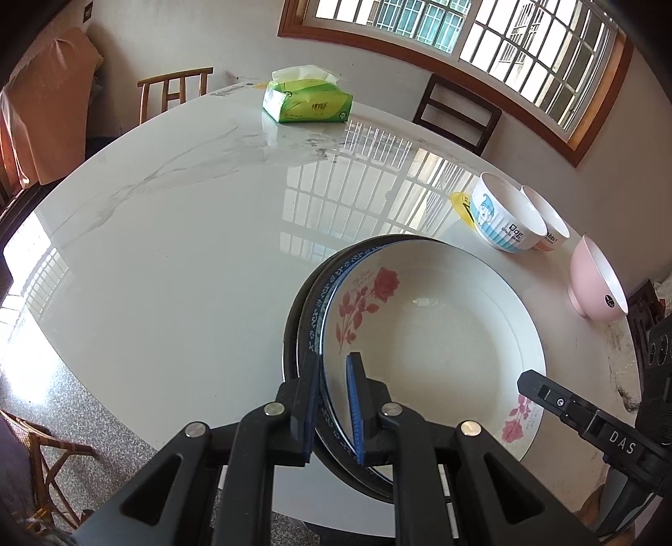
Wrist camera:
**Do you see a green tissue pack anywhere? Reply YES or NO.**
YES

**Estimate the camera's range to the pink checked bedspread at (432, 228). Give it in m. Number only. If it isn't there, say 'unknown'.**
unknown

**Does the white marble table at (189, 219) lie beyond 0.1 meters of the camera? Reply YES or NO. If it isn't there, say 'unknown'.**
YES

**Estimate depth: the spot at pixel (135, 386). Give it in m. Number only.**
0.122

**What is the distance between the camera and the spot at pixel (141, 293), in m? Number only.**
0.157

